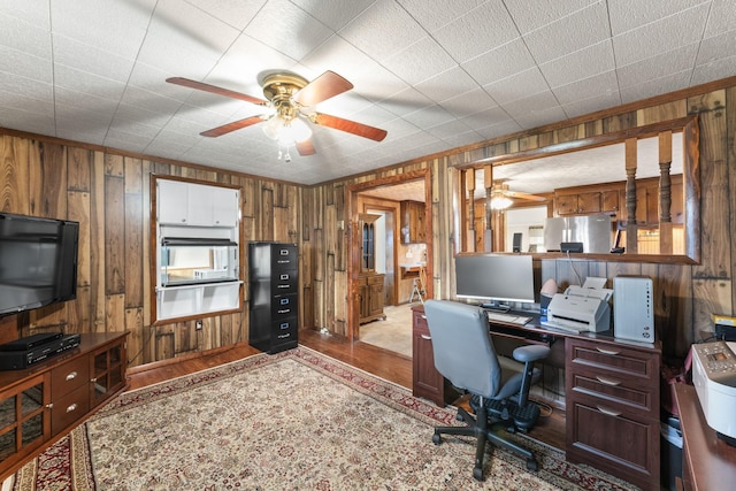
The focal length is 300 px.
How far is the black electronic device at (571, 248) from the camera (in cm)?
251.4
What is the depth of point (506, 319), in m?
2.426
